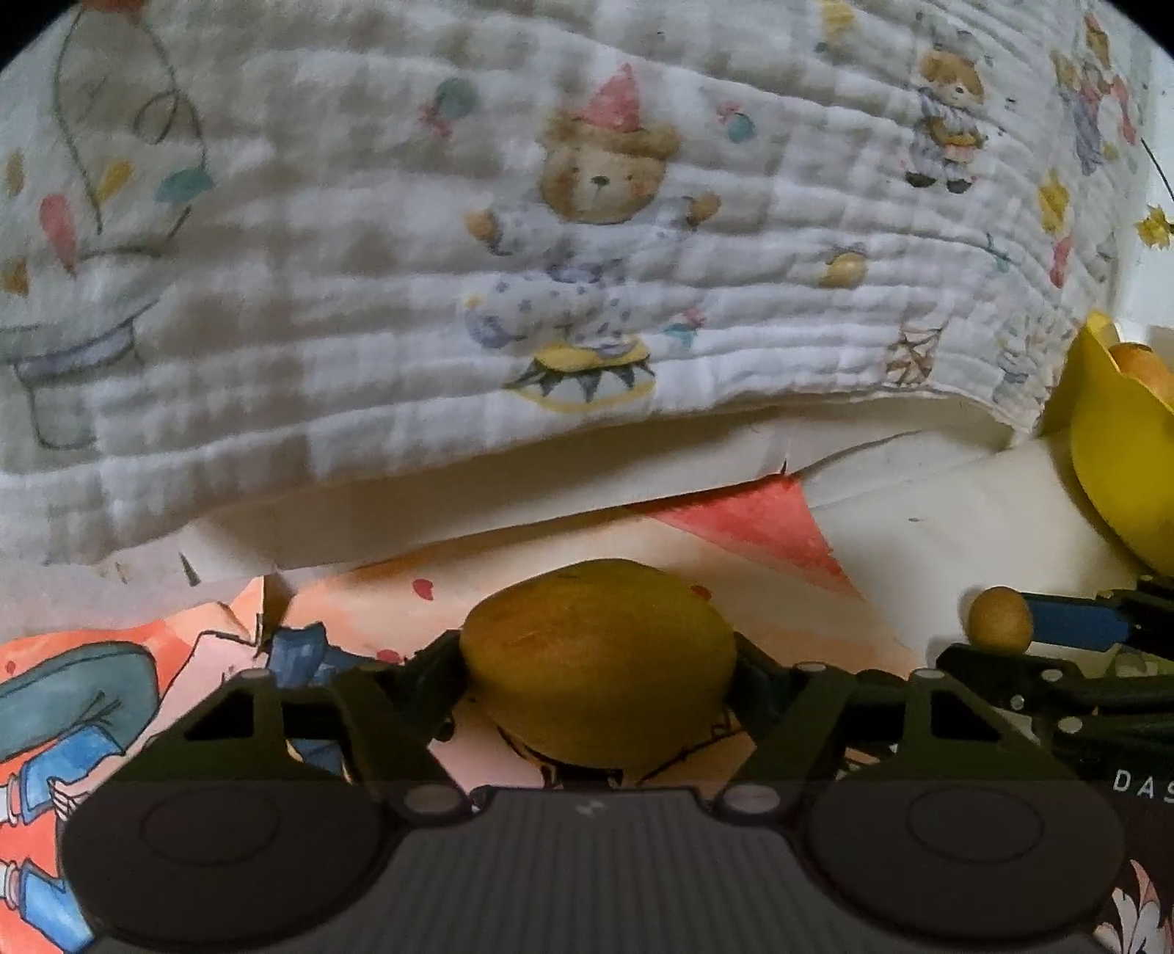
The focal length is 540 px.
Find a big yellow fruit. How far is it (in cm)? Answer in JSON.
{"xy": [601, 664], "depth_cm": 11.5}
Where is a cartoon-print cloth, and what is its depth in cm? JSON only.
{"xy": [299, 243], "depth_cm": 6.9}
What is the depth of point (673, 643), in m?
0.120
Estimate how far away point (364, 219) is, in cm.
7.5
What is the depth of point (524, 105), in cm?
8.0
